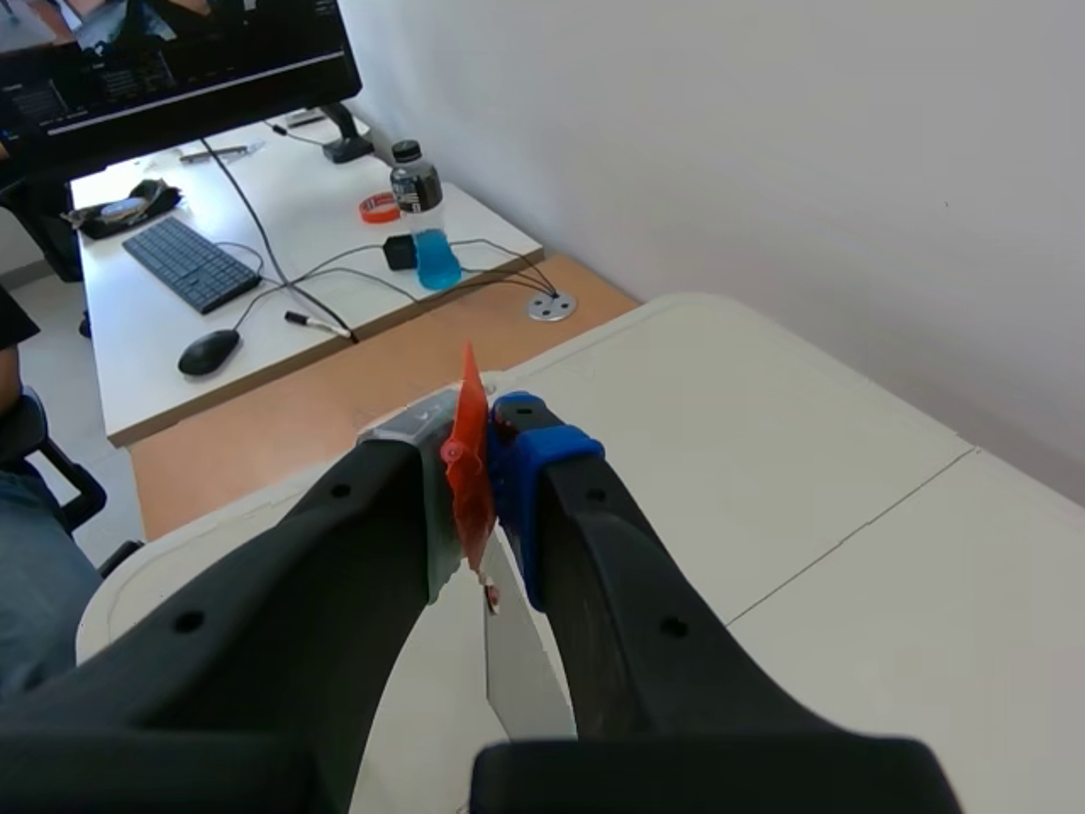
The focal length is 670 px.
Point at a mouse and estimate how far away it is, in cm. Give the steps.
Position in the image: (212, 348)
Endpoints: (186, 374), (231, 330)
Span in the image = √((231 − 186)² + (374 − 330)²) = 63 px
Actual span ≈ 9.2 cm
Depth = focal length × actual span / span in the image = 670 × 9.2 / 63 = 97.8 cm
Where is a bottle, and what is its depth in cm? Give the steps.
Position in the image: (416, 182)
Endpoints: (403, 140), (446, 287)
Span in the image = √((446 − 403)² + (287 − 140)²) = 153 px
Actual span ≈ 22.6 cm
Depth = focal length × actual span / span in the image = 670 × 22.6 / 153 = 99.0 cm
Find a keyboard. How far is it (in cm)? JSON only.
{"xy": [205, 275], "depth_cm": 114.7}
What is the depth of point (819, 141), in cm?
60.2
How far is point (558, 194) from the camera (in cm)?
103.5
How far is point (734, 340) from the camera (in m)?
0.547
